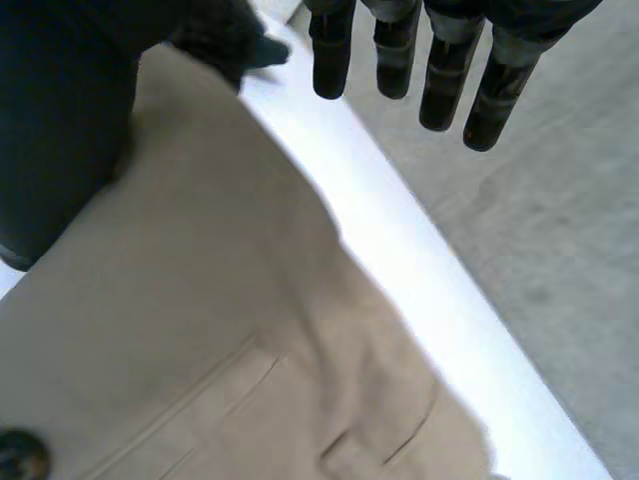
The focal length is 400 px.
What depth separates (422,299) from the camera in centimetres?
50.0

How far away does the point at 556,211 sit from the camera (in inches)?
23.60

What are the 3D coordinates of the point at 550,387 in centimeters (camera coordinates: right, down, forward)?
(36.8, 23.6, 61.1)

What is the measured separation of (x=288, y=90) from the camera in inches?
25.13

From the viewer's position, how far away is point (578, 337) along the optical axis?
58.7cm

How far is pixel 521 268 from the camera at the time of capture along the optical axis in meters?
0.633

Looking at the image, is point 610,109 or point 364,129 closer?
point 610,109

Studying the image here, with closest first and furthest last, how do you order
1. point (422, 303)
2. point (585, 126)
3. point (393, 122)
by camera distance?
point (422, 303)
point (585, 126)
point (393, 122)

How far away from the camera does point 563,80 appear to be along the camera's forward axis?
23.16 inches

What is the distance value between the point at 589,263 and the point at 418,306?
297 mm

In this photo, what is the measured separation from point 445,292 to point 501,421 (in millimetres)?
178

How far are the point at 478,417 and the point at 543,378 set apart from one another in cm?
27.3

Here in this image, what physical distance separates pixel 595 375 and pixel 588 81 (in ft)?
1.416

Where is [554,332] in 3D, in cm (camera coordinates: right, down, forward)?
(37.1, 14.9, 60.7)

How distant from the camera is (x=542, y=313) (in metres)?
0.616

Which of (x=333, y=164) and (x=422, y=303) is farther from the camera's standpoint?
(x=333, y=164)

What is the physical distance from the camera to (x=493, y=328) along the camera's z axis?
1.988 feet
